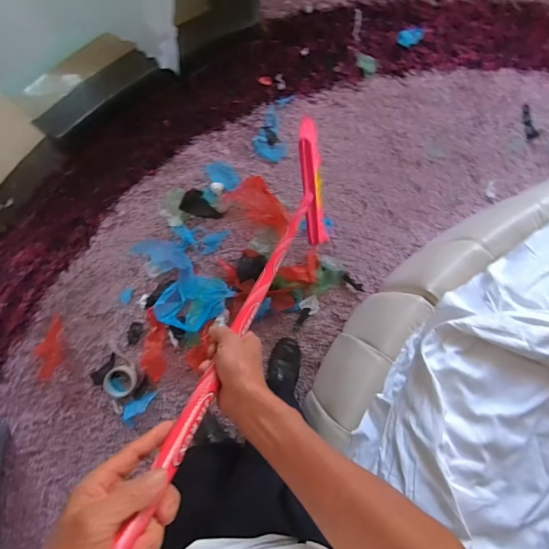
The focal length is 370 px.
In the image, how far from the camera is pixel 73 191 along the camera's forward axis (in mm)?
1141

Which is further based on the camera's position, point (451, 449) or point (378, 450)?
point (378, 450)

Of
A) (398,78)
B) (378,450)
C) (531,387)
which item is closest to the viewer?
(531,387)

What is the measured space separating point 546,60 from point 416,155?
0.549 m

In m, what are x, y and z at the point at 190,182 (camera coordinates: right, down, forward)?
(-0.265, -0.292, 1.175)

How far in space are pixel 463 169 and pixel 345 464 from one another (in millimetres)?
1178

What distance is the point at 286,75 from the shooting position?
1.211 metres

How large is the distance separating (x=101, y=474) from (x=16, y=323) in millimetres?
1054

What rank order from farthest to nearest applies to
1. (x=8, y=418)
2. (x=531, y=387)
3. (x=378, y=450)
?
(x=8, y=418) → (x=378, y=450) → (x=531, y=387)

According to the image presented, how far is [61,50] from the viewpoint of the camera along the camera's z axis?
0.765 meters

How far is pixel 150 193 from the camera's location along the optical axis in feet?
3.818

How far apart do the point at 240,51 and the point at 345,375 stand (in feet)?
3.239

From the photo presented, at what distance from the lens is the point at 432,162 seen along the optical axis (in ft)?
4.028

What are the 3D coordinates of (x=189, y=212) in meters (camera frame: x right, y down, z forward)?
(-0.260, -0.190, 1.144)

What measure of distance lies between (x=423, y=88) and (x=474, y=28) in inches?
10.96

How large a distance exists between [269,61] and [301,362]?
0.970m

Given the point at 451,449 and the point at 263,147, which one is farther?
the point at 263,147

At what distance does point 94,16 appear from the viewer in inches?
29.73

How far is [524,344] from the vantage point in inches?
25.26

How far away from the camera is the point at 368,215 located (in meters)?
1.201

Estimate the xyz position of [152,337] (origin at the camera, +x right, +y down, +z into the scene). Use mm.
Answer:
(-376, 194, 1145)

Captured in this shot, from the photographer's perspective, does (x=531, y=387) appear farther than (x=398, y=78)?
No

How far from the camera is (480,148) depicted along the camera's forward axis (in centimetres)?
124.0
